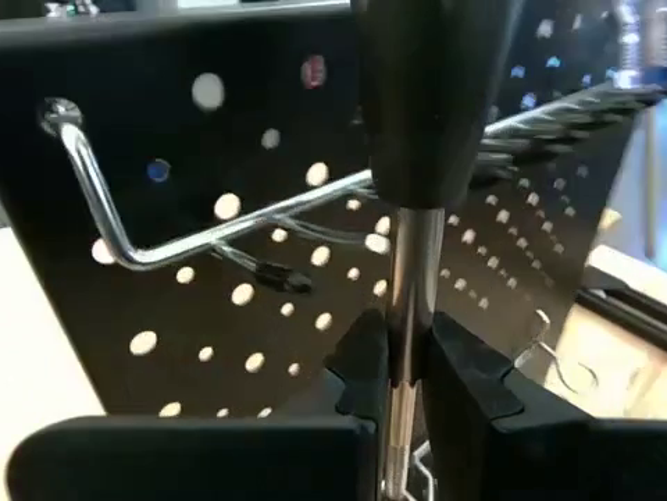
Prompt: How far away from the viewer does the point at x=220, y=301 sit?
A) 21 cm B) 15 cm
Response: B

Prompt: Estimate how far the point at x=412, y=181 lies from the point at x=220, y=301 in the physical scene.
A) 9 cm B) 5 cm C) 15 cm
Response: A

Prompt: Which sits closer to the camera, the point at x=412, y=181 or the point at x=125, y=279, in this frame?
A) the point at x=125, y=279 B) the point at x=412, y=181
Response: B

